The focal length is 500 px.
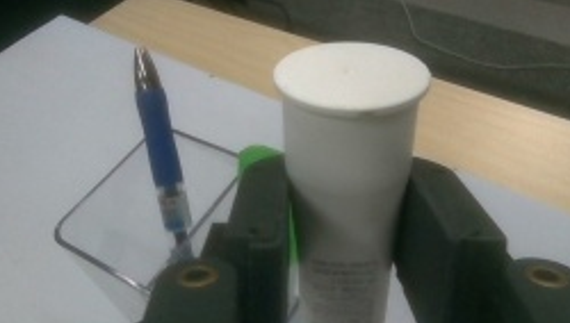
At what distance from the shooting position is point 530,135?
0.339 metres

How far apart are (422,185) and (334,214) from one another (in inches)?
0.62

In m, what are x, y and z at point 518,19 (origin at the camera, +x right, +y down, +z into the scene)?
(0.725, -0.442, 1.508)

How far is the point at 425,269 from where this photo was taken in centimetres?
7.7

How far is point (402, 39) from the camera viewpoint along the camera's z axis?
1.510 m

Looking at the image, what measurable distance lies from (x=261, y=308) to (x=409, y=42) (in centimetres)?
153.1

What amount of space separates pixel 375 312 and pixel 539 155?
280mm

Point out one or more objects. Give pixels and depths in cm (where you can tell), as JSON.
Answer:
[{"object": "white tube", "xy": [347, 196], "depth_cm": 7.5}, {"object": "organizer", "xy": [101, 221], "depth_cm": 19.0}, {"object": "pen", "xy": [160, 148], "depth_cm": 19.6}, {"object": "highlighter", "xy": [258, 160]}]

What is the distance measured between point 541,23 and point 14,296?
159.8cm

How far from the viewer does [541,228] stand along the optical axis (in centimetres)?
26.5

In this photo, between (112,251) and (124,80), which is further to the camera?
(124,80)

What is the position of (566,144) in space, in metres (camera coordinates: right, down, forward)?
(0.191, -0.012, 0.328)

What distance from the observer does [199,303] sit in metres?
0.061

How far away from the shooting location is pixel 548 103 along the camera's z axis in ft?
4.150

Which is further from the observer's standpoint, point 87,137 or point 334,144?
point 87,137

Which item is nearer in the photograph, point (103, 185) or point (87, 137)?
point (103, 185)

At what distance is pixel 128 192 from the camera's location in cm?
19.9

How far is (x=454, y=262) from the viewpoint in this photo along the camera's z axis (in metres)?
0.068
